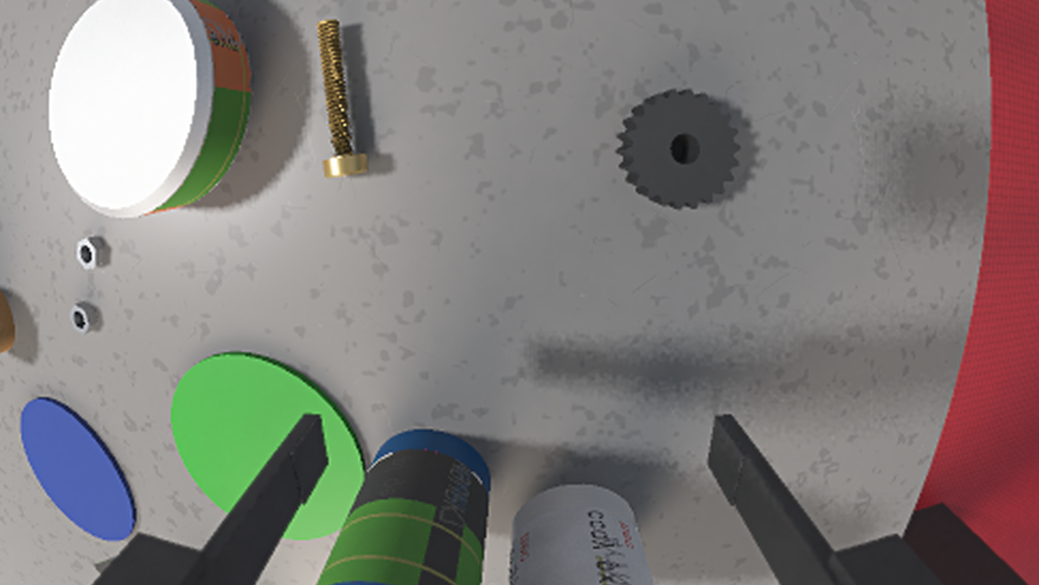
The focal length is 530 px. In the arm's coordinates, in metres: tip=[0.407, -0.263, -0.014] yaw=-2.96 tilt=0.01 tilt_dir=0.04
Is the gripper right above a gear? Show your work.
Gear: pixel (698, 150)
Where the gripper would land: (520, 346)
Gap right in the image ≈ 0.057 m
Gap up in the image ≈ 0.071 m
Image right, in the arm's axes = (cos(yaw), sin(yaw)) = (cos(-2.96), sin(-2.96)) = (-0.984, -0.181)
Image up, in the arm's axes = (-sin(yaw), cos(yaw)) = (0.181, -0.984)
Move = gap right × image right + gap up × image up = 0.057 × (-0.984, -0.181) + 0.071 × (0.181, -0.984) = (-0.043, -0.080) m
Goal = tip + move = (0.407, -0.263) + (-0.043, -0.080) = (0.364, -0.343) m
Distance to move = √((-0.043)² + (-0.080)²) = 0.091 m
Lined up (within 0.02 m)? 0.091 ≥ 0.02, so no
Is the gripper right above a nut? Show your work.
Nut: pixel (86, 255)
Where the gripper would land: (520, 346)
Gap right in the image ≈ -0.194 m
Gap up in the image ≈ 0.029 m
Image right, in the arm's axes = (cos(yaw), sin(yaw)) = (cos(-2.96), sin(-2.96)) = (-0.984, -0.181)
Image up, in the arm's axes = (-sin(yaw), cos(yaw)) = (0.181, -0.984)
Move = gap right × image right + gap up × image up = -0.194 × (-0.984, -0.181) + 0.029 × (0.181, -0.984) = (0.196, 0.007) m
Goal = tip + move = (0.407, -0.263) + (0.196, 0.007) = (0.603, -0.256) m
Distance to move = √(0.196² + 0.007²) = 0.196 m
Lined up (within 0.02 m)? 0.196 ≥ 0.02, so no
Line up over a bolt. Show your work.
Bolt: pixel (336, 103)
Where the gripper would land: (520, 346)
Gap right in the image ≈ -0.061 m
Gap up in the image ≈ 0.085 m
Image right, in the arm's axes = (cos(yaw), sin(yaw)) = (cos(-2.96), sin(-2.96)) = (-0.984, -0.181)
Image up, in the arm's axes = (-sin(yaw), cos(yaw)) = (0.181, -0.984)
Move = gap right × image right + gap up × image up = -0.061 × (-0.984, -0.181) + 0.085 × (0.181, -0.984) = (0.075, -0.073) m
Goal = tip + move = (0.407, -0.263) + (0.075, -0.073) = (0.482, -0.336) m
Distance to move = √(0.075² + (-0.073)²) = 0.105 m
Lined up before the move (within 0.02 m)? 0.105 ≥ 0.02, so no
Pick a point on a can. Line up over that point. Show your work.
Can: pixel (150, 99)
Where the gripper would land: (520, 346)
Gap right in the image ≈ -0.121 m
Gap up in the image ≈ 0.089 m
Image right, in the arm's axes = (cos(yaw), sin(yaw)) = (cos(-2.96), sin(-2.96)) = (-0.984, -0.181)
Image up, in the arm's axes = (-sin(yaw), cos(yaw)) = (0.181, -0.984)
Move = gap right × image right + gap up × image up = -0.121 × (-0.984, -0.181) + 0.089 × (0.181, -0.984) = (0.135, -0.066) m
Goal = tip + move = (0.407, -0.263) + (0.135, -0.066) = (0.542, -0.329) m
Distance to move = √(0.135² + (-0.066)²) = 0.150 m
Lined up before the move (within 0.02 m)? 0.150 ≥ 0.02, so no
